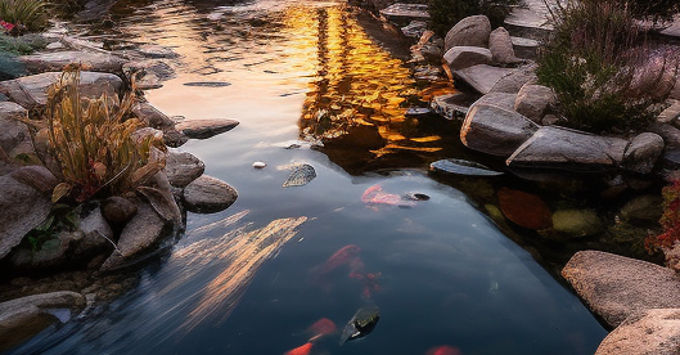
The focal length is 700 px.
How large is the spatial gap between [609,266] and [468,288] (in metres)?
0.92

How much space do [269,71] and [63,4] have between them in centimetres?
658

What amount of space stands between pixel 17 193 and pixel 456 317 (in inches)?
118

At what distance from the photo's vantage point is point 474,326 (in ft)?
13.3

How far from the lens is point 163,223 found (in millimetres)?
5008

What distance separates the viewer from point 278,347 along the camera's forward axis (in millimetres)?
3837

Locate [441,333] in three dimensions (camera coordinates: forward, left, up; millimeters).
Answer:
(3967, -578, -888)

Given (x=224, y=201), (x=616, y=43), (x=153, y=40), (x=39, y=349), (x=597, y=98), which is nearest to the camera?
(x=39, y=349)

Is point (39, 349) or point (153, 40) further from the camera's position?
point (153, 40)

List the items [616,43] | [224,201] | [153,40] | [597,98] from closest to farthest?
[224,201]
[597,98]
[616,43]
[153,40]

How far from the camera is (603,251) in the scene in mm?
4818

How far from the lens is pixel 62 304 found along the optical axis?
164 inches

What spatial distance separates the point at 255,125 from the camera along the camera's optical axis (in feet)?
24.5

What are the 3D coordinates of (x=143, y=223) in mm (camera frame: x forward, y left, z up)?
(4915, 1383, -321)

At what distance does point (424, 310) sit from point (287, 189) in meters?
2.04

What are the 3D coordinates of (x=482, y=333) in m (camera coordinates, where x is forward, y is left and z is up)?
(3.98, -0.81, -0.89)

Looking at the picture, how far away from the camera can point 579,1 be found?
8.85m

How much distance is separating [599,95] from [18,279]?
5156mm

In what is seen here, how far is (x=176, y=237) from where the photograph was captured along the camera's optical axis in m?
5.08

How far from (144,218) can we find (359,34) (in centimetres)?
793

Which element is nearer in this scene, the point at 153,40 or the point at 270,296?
the point at 270,296

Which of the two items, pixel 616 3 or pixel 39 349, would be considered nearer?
pixel 39 349

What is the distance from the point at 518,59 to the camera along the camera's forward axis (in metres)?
9.32
